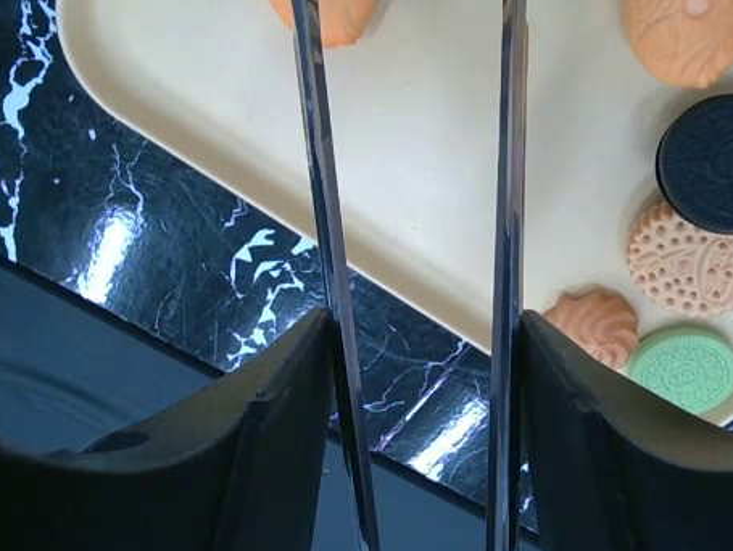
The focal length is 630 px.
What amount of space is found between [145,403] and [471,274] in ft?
0.593

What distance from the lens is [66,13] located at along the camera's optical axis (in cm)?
21.8

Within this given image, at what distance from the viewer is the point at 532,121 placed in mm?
218

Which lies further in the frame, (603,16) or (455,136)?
(455,136)

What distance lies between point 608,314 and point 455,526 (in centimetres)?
16.2

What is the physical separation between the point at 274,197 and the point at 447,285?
3.09 inches

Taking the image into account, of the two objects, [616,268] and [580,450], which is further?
[616,268]

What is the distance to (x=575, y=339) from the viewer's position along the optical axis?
0.816 ft

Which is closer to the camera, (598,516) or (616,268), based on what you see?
(598,516)

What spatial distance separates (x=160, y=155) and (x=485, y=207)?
130 millimetres

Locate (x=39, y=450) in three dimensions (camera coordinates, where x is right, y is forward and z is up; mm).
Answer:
(-175, 361, -93)

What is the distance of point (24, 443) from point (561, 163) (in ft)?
1.036

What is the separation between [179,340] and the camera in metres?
0.308

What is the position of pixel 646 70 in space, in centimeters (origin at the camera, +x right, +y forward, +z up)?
(9.4, 20.1, 6.9)

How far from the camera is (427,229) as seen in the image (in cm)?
25.0

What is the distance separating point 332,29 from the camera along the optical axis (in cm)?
20.0

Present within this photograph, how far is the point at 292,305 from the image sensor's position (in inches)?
11.24

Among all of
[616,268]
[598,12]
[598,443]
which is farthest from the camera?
[616,268]

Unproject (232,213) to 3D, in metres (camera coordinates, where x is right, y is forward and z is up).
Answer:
(-0.054, 0.265, 0.026)

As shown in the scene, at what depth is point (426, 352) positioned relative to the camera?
28.6cm

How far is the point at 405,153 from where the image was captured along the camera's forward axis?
9.22 inches

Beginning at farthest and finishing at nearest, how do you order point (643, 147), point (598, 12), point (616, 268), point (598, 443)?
point (616, 268), point (643, 147), point (598, 12), point (598, 443)

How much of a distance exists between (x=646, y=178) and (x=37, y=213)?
0.251 metres
